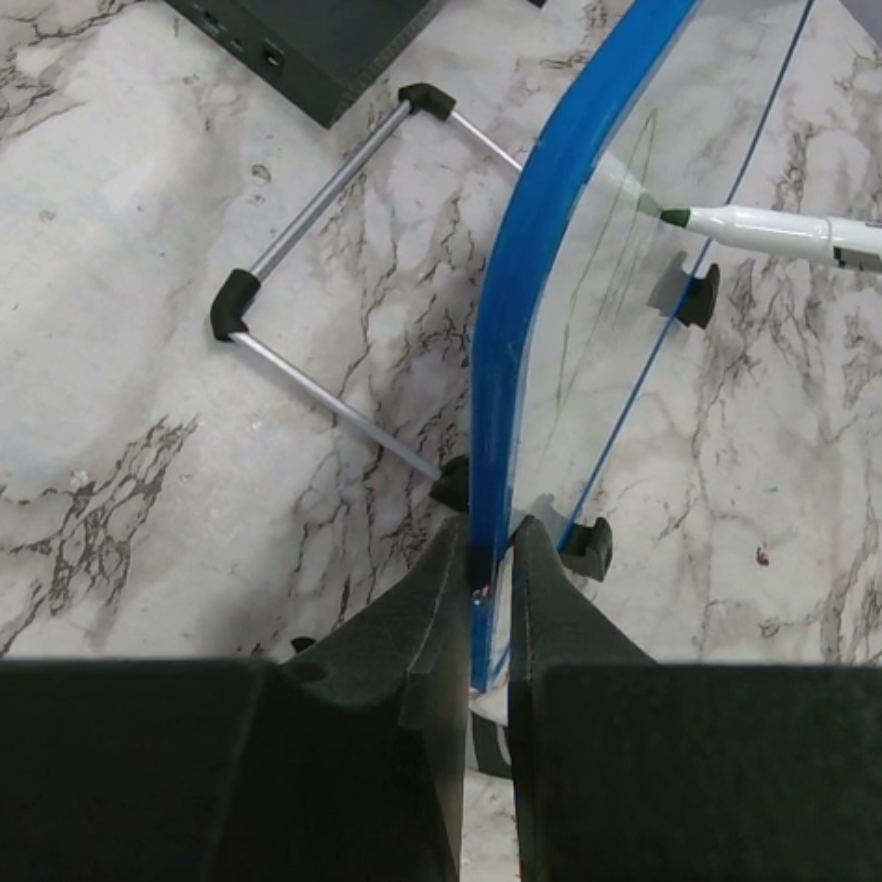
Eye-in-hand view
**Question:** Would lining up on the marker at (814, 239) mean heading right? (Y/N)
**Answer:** Y

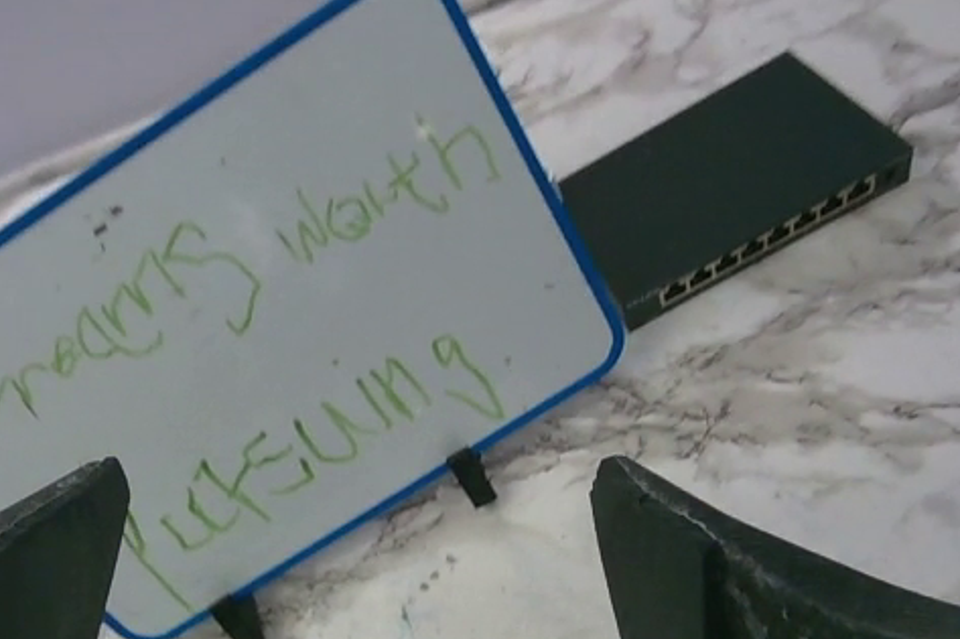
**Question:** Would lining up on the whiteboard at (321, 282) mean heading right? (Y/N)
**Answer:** N

